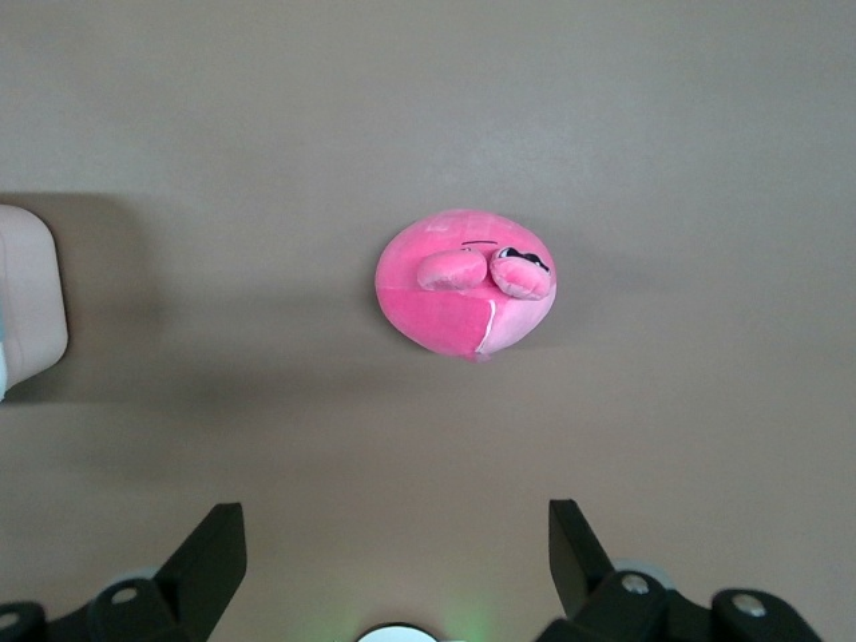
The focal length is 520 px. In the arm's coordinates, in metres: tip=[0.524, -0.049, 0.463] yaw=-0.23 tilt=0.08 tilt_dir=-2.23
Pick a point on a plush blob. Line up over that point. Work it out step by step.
Plush blob: at (447, 301)
Going straight down, the gripper lands at: (428, 317)
Error right in the image ≈ 0.018 m
Error up in the image ≈ 0.018 m
Image right, in the arm's axes = (cos(yaw), sin(yaw)) = (cos(-0.23), sin(-0.23)) = (0.974, -0.228)
Image up, in the arm's axes = (-sin(yaw), cos(yaw)) = (0.228, 0.974)
Move = error right · image right + error up · image up = 0.018 · (0.974, -0.228) + 0.018 · (0.228, 0.974) = (0.022, 0.013) m
New position = tip + move = (0.524, -0.049) + (0.022, 0.013) = (0.546, -0.036) m
Distance to move = √(0.022² + 0.013²) = 0.026 m
Lined up to begin with (within 0.02 m)? 0.026 ≥ 0.02, so no
